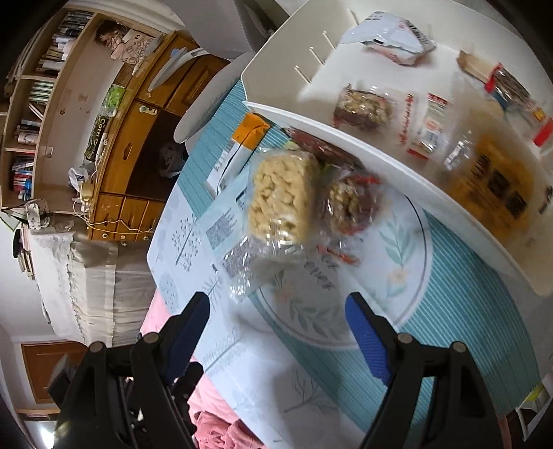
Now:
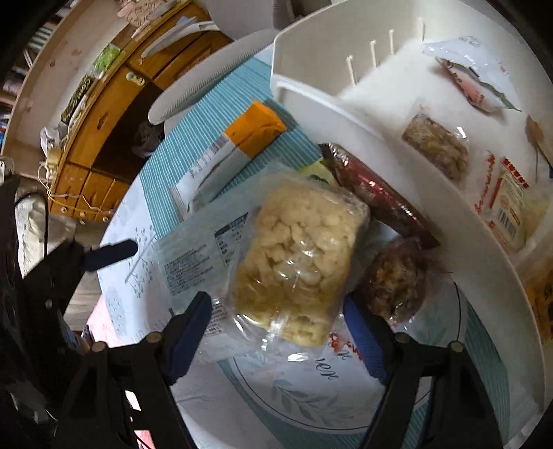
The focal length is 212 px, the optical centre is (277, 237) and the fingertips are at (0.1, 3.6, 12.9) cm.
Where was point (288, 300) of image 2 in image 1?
[277, 216]
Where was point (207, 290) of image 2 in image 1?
[236, 234]
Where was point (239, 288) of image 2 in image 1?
[250, 219]
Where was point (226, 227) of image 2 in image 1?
[241, 192]
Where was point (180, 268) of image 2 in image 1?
[217, 229]
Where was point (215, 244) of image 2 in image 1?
[236, 205]
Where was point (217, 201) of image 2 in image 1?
[235, 180]
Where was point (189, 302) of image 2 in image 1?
[225, 249]
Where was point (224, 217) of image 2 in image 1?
[240, 187]
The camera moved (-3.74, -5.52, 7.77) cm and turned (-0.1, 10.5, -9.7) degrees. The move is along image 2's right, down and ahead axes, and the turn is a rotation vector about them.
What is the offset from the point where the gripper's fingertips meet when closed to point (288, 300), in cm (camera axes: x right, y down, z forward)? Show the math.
In image 1: (277, 216)
Lens distortion: small
Without the rotation = (277, 216) rotated by (0.1, -10.5, 9.7) degrees = (242, 212)
Parallax in y = 212 - 300 = -88 px
Pixels from centre = 212 - 237 = -25 px
Depth = (focal length * move down - pixels from centre * move ahead) / parallax = (212 * (-5.52) - (-25) * 7.77) / (-88) = (-1170.24 - (-194.25)) / (-88) = -975.99 / (-88) = 11.1 cm
Right of the camera = (x - centre x) * depth / focal length = (288 - 277) * 11.1 / 212 = 0.6 cm
Down from the camera = (y - centre y) * depth / focal length = (300 - 237) * 11.1 / 212 = 3.3 cm
Offset = (right, down, depth) - fingertips = (0.6, 3.3, 11.1) - (0.1, 3.6, 12.9) = (0.5, -0.3, -1.8) cm
If I closed now, would that point be between the fingertips? yes
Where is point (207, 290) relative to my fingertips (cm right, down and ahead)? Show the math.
In image 1: (236, 234)
Lens distortion: small
Without the rotation = (236, 234) rotated by (0.1, -10.5, 9.7) degrees = (195, 223)
Parallax in y = 223 - 290 = -67 px
Pixels from centre = 223 - 237 = -14 px
Depth = (focal length * move down - pixels from centre * move ahead) / parallax = (212 * (-5.52) - (-14) * 7.77) / (-67) = (-1170.24 - (-108.78)) / (-67) = -1061.46 / (-67) = 15.8 cm
Right of the camera ~ -5.6 cm
Down from the camera ~ 4.2 cm
Offset = (right, down, depth) - fingertips = (-5.6, 4.2, 15.8) - (0.1, 3.6, 12.9) = (-5.7, 0.6, 2.9) cm
If I closed now, would that point be between the fingertips? no
